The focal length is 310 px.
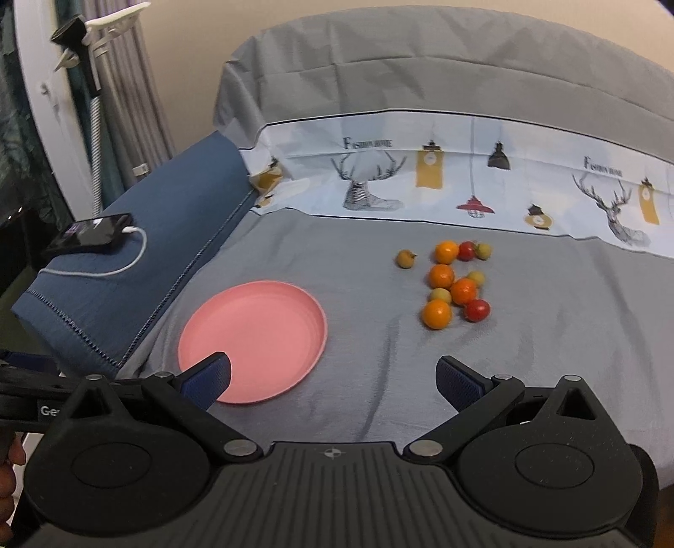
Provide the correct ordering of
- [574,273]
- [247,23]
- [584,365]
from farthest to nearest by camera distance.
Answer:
1. [247,23]
2. [574,273]
3. [584,365]

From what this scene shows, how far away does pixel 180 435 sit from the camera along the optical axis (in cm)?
5.7

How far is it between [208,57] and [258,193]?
556 mm

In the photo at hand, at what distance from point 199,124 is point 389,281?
3.013 feet

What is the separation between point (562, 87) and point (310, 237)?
68.5 centimetres

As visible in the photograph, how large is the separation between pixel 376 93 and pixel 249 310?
523 mm

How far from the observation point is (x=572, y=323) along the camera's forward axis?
35.1cm

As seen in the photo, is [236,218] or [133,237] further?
[236,218]

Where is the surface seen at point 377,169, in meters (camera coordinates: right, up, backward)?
(0.096, 0.252, -0.667)

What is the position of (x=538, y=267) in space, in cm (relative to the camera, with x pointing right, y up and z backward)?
(33.6, 2.4, -44.1)

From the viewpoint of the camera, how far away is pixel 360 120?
0.639 m

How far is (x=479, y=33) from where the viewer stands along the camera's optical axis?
0.476 meters

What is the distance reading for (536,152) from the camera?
1.900 ft

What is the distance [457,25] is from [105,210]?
2.638ft

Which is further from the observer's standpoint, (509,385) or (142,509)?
(509,385)

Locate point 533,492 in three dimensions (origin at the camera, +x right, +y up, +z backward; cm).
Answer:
(3.5, -3.7, -3.8)

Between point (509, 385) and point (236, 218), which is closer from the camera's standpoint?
point (509, 385)

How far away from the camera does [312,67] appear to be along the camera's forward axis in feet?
1.959

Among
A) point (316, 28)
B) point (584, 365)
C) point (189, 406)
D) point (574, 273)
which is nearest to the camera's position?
point (189, 406)

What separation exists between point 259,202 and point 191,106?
0.583 m

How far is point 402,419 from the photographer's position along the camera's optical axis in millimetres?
299

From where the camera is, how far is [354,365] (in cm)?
36.4

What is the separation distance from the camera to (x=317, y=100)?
63.5cm
